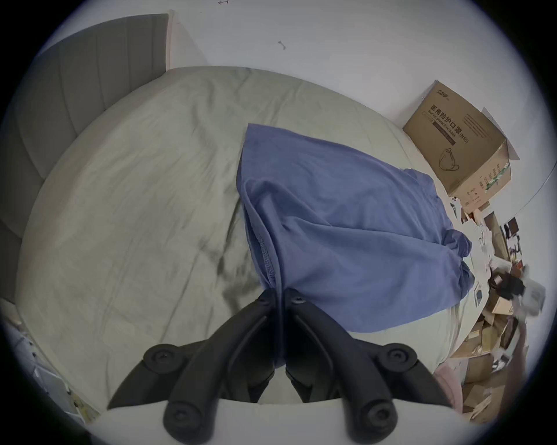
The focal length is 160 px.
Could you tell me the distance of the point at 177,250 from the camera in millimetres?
147

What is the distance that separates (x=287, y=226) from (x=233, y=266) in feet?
0.23

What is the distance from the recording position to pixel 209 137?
0.770 feet

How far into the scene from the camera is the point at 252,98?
0.35m

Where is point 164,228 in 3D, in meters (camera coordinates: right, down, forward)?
(-0.125, 0.006, 0.153)

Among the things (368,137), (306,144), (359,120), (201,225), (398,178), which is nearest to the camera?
(201,225)

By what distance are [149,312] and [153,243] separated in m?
0.07

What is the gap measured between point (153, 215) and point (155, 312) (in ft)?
0.35

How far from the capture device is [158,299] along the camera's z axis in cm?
11.9

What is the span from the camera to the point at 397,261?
20.3 cm

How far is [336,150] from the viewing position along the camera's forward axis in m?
0.29

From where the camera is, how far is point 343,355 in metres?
0.05

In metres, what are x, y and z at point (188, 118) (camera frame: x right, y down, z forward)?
(-0.178, -0.206, 0.251)

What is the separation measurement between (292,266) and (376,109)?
1.13 metres

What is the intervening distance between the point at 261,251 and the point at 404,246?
224mm

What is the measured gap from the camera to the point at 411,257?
0.21 metres

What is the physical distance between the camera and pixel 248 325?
6.7 cm

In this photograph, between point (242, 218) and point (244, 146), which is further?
point (244, 146)

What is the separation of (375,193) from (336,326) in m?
0.27

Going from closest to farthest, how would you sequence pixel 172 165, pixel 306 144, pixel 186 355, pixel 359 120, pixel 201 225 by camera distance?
pixel 186 355, pixel 201 225, pixel 172 165, pixel 306 144, pixel 359 120

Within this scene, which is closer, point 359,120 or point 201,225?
point 201,225

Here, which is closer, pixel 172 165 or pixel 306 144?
pixel 172 165

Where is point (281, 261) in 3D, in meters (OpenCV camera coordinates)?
(0.003, 0.035, 0.151)
